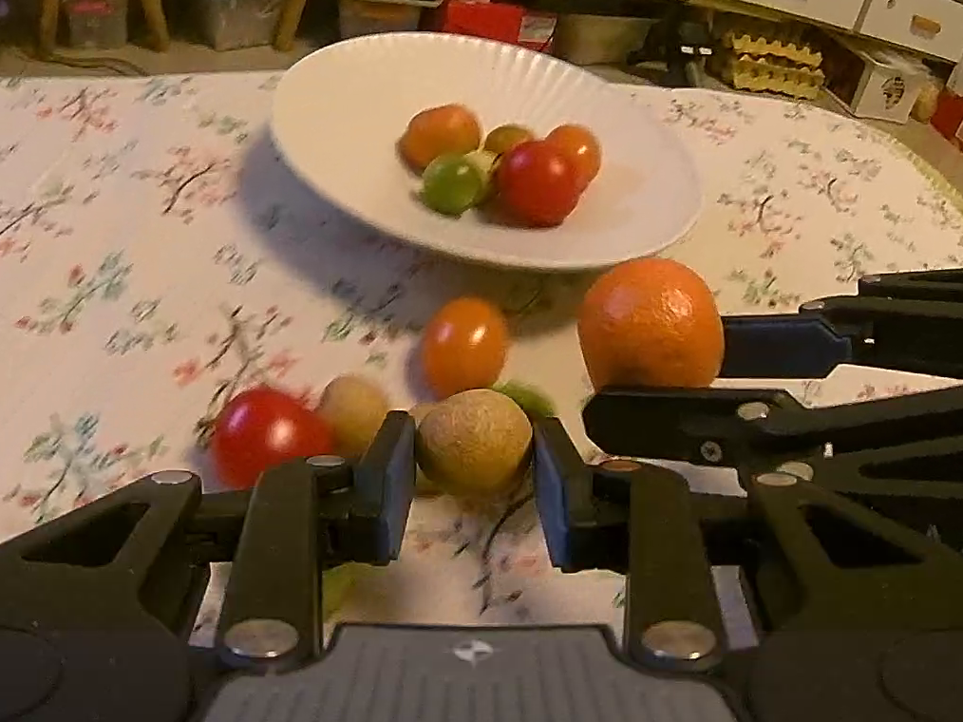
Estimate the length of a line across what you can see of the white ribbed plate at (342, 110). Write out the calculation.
Physical size ≈ 20.0 cm
Edges: (273, 110), (701, 194)
Apparent size = sqrt((701 - 273)^2 + (194 - 110)^2) = 436 px
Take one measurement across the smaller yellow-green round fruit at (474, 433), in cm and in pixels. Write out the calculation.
Physical size ≈ 2.3 cm
Edges: (467, 497), (480, 388)
Apparent size = sqrt((480 - 467)^2 + (497 - 388)^2) = 110 px
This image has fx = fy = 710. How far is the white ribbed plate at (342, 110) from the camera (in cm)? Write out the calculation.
Depth = focal length * physical size / apparent size = 710 * 20.0 / 436 = 32.6 cm
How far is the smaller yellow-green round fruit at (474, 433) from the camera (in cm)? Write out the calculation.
Depth = focal length * physical size / apparent size = 710 * 2.3 / 110 = 14.8 cm
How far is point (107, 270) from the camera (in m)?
0.263
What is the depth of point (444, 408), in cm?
14.7
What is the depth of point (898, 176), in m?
0.479
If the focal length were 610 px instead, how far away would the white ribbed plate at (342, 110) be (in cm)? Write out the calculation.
Depth = focal length * physical size / apparent size = 610 * 20.0 / 436 = 28.0 cm
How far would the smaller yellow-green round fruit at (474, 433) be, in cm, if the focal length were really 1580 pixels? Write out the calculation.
Depth = focal length * physical size / apparent size = 1580 * 2.3 / 110 = 33.0 cm
